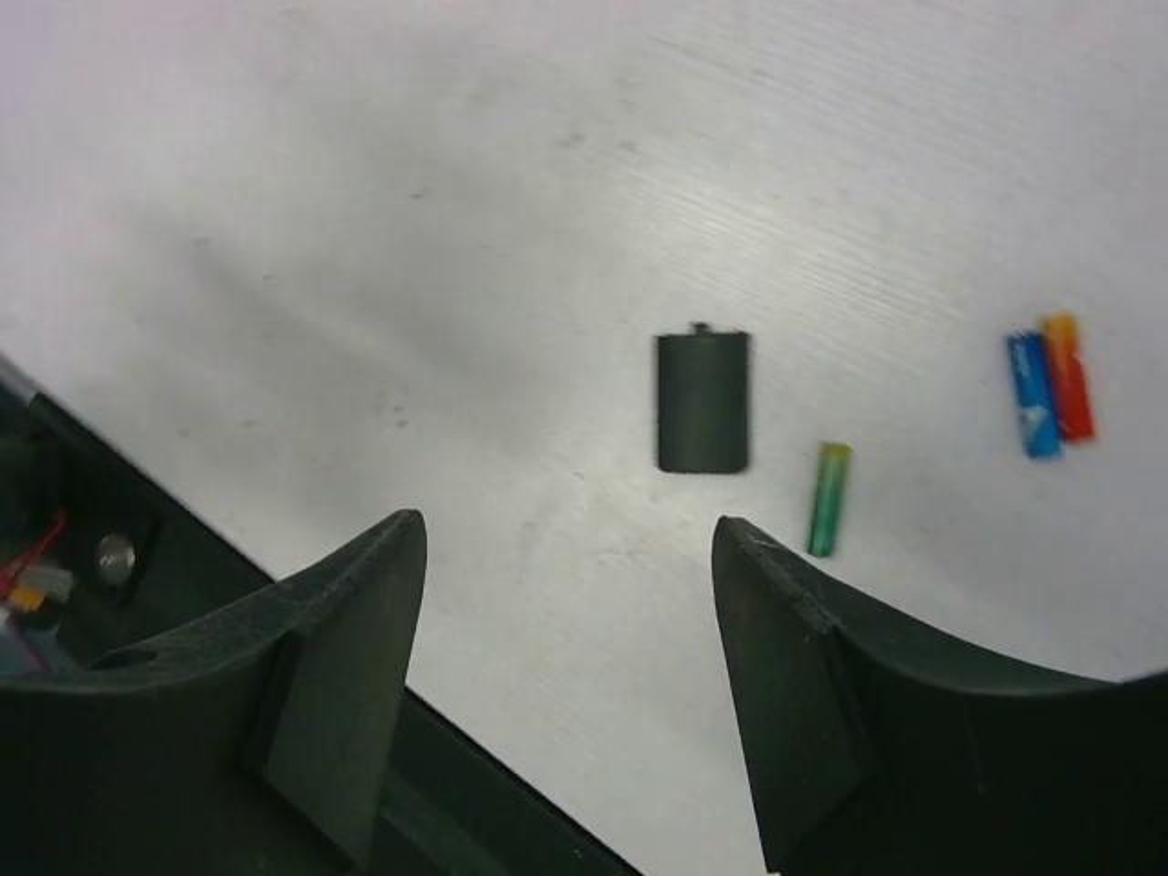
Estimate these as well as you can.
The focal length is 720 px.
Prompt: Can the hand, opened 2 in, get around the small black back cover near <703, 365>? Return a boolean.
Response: True

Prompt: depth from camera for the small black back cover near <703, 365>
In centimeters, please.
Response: The camera is 28.5 cm from the small black back cover near <703, 365>.

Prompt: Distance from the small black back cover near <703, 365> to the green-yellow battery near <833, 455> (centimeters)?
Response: Just about 6.0 cm.

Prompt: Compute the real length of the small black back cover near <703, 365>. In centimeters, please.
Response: It's 5.9 cm long.

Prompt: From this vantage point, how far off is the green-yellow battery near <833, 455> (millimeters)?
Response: I'd estimate 267 mm.

